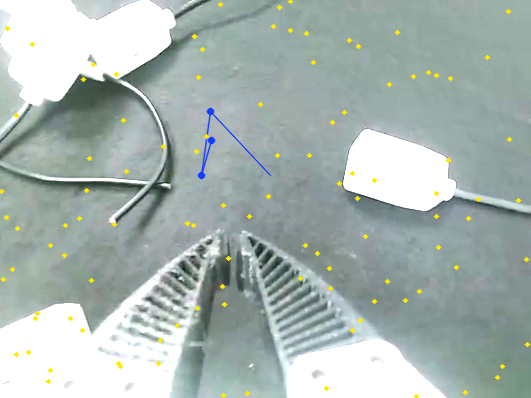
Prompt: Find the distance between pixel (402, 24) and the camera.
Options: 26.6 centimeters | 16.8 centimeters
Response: 26.6 centimeters

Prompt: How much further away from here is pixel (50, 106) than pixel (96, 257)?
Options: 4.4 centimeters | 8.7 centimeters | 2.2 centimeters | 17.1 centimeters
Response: 4.4 centimeters

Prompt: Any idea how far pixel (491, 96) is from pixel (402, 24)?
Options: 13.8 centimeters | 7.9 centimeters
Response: 7.9 centimeters

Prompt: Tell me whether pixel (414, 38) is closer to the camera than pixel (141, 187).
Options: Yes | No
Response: No

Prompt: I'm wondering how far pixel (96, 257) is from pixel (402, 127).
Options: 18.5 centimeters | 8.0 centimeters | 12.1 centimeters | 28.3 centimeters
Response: 18.5 centimeters

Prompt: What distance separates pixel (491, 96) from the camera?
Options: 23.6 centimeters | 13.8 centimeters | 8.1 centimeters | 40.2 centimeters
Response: 23.6 centimeters

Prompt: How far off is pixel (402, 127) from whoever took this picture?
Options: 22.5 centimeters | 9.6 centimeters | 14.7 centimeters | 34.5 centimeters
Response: 22.5 centimeters

